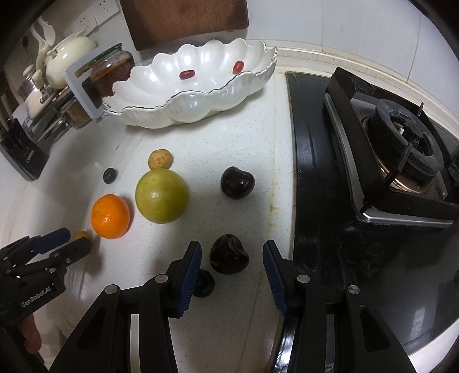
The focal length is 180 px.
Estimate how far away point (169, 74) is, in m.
0.29
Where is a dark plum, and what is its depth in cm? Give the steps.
Location: (236, 183)
Edge pixels: (221, 177), (251, 190)
Apparent span = sqrt((251 - 221)**2 + (190 - 177)**2) = 33 px
True span ~ 2.8 cm
Depth = focal length * true span / apparent span = 180 * 2.8 / 33 = 15.3 cm
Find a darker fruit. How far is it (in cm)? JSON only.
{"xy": [228, 255], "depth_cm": 11.6}
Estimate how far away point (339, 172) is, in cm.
15.4
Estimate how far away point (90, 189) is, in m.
0.20
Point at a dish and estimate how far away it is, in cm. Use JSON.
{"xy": [153, 99], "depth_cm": 27.0}
